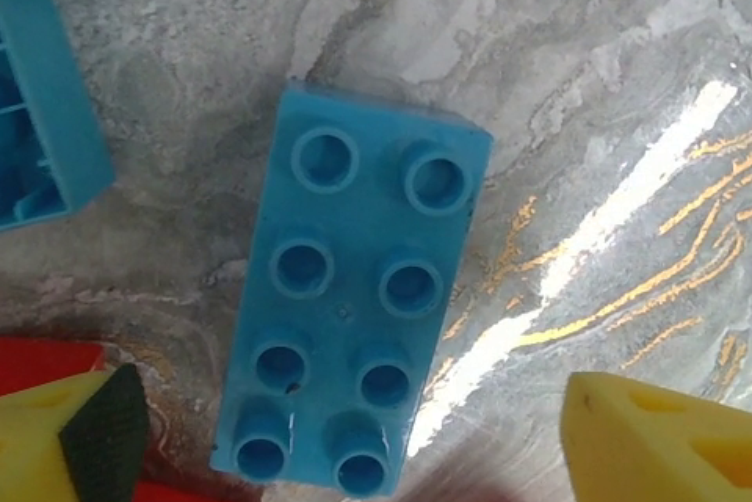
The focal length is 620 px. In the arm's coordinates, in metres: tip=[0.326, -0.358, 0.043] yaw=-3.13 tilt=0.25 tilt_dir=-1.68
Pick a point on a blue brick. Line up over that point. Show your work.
Blue brick: pixel (356, 292)
Going straight down, the gripper lands at: (347, 394)
Offset right in the picture ≈ 0.001 m
Offset up in the picture ≈ 0.018 m
Picture right, in the arm's axes = (cos(yaw), sin(yaw)) = (cos(-3.13), sin(-3.13)) = (-1.000, -0.012)
Picture up, in the arm's axes = (-sin(yaw), cos(yaw)) = (0.012, -1.000)
Move = offset right · picture right + offset up · picture up = 0.001 · (-1.000, -0.012) + 0.018 · (0.012, -1.000) = (-0.001, -0.018) m
Target = tip + move = (0.326, -0.358) + (-0.001, -0.018) = (0.325, -0.376) m
Length of the move = √((-0.001)² + (-0.018)²) = 0.018 m
Lined up to begin with (within 0.02 m)? 0.018 < 0.02, so yes
